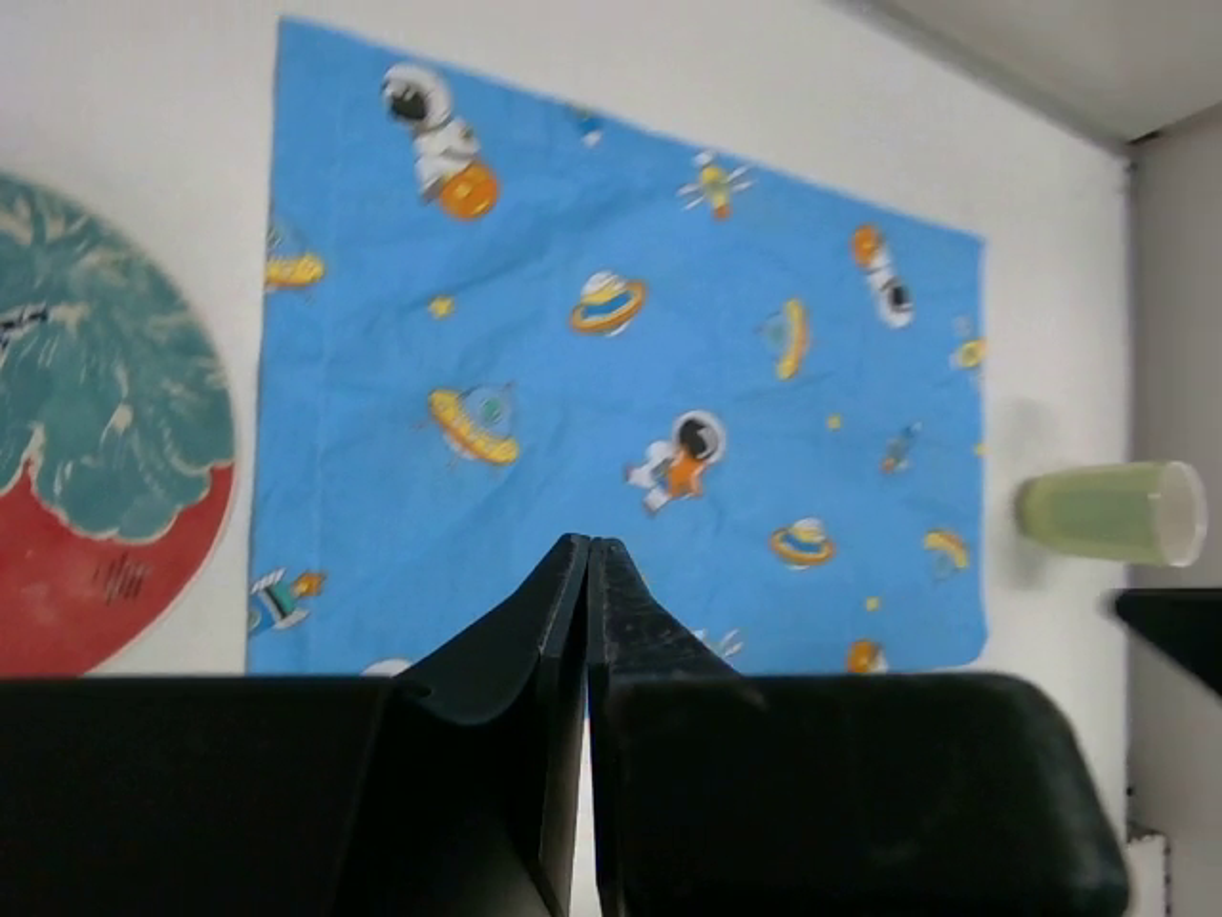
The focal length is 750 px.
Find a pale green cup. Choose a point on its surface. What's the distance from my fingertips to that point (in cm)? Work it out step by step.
Where the fingertips would meet: pixel (586, 550), depth ≈ 14.9 cm
Pale green cup: pixel (1112, 512), depth ≈ 57.8 cm
Ahead = object depth − fingertip depth = 57.8 − 14.9 = 42.9 cm
Right of the fingertips ≈ 39.3 cm
Down from the fingertips ≈ 1.8 cm
Straight-line distance = √(ahead² + right² + down²) = √(42.9² + 39.3² + 1.8²) = 58.2 cm
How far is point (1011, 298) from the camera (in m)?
0.658
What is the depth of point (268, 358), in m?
0.351
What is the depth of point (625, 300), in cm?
45.0
